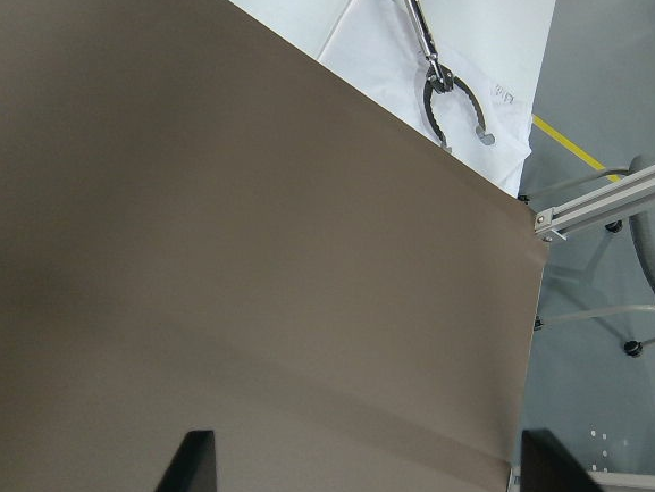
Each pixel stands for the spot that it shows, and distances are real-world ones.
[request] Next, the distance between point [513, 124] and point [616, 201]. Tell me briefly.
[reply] The 3D distance between point [513, 124] and point [616, 201] comes to 22.0 centimeters.
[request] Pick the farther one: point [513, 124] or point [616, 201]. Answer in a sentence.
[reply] Between point [513, 124] and point [616, 201], the greater distance from the camera belongs to point [513, 124].
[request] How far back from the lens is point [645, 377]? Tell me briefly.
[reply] Point [645, 377] sits 193.4 centimeters from the camera.
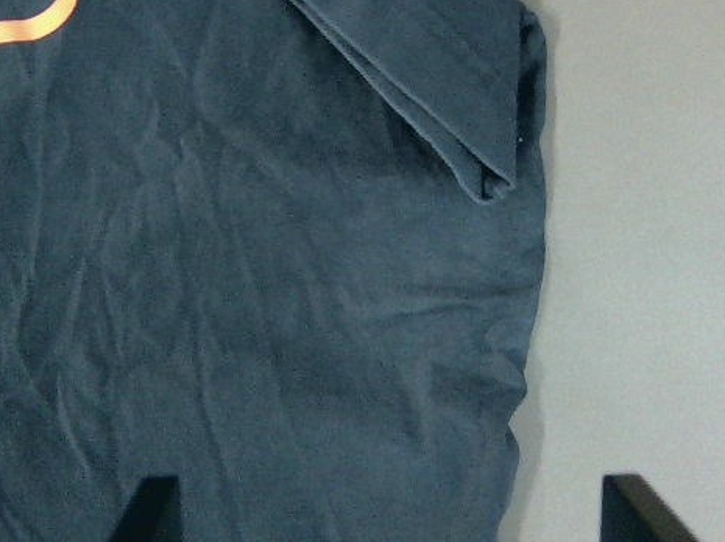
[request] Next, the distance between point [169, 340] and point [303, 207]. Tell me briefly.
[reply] The 3D distance between point [169, 340] and point [303, 207] comes to 6.5 centimeters.
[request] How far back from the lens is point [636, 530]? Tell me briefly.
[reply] Point [636, 530] sits 12.5 centimeters from the camera.
